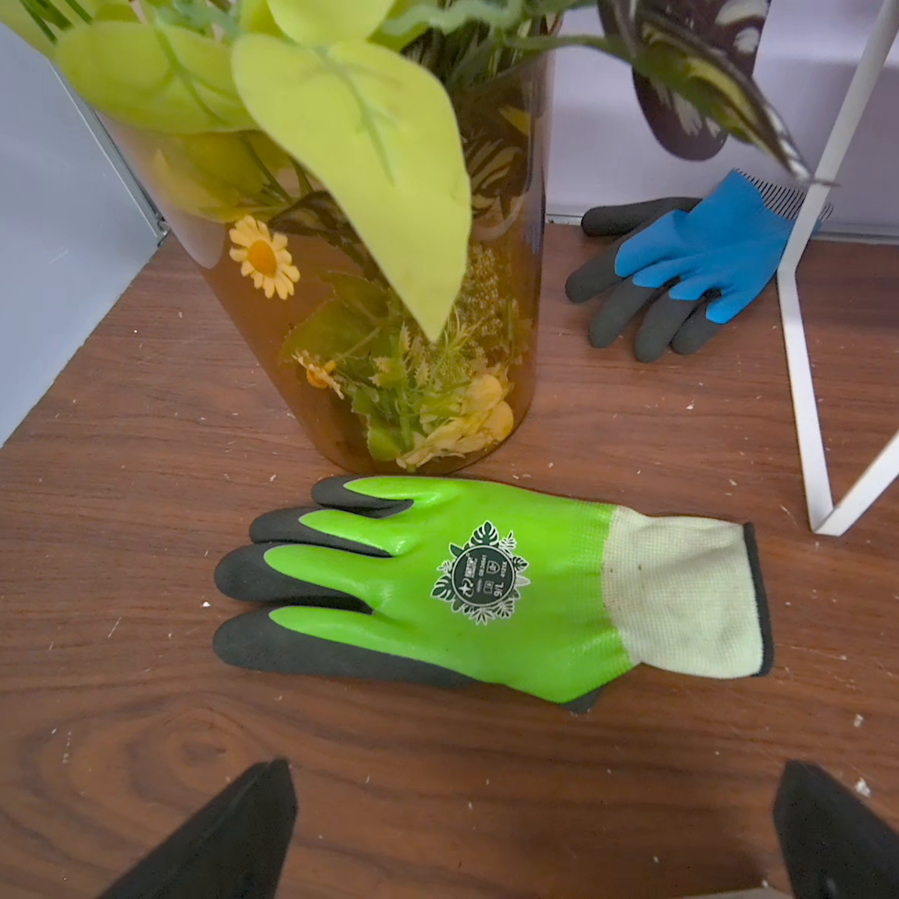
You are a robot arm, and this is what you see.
* **the green glove located at (x=487, y=592) real width:** 0.086 m
* **nearer item, the green glove located at (x=487, y=592) vs the blue glove located at (x=699, y=257):** the green glove
* **physical length of the green glove located at (x=487, y=592):** 0.238 m
* **the vase z-depth:** 0.193 m
